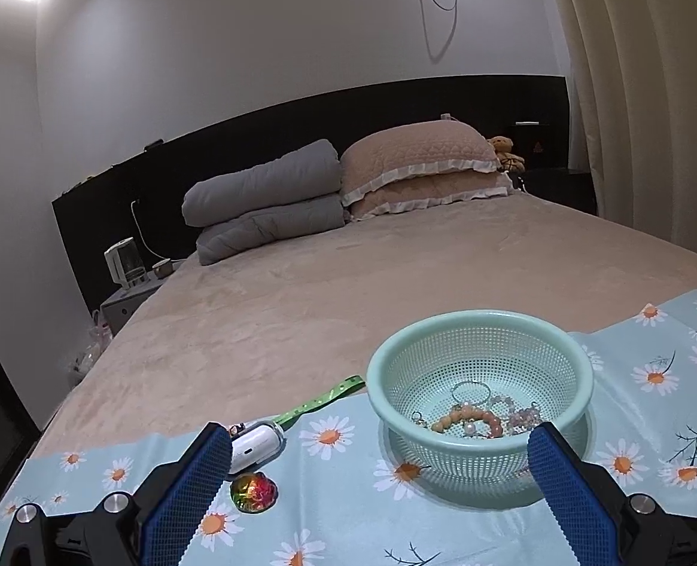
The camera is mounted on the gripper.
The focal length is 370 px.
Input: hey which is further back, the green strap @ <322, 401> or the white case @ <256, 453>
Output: green strap
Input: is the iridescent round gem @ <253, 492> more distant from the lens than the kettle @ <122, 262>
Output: No
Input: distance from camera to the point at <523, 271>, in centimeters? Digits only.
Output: 65.8
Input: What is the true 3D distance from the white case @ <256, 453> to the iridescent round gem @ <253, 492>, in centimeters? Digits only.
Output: 5.3
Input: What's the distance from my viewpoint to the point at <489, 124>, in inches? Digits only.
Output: 67.1
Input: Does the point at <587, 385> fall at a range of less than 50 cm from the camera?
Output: Yes
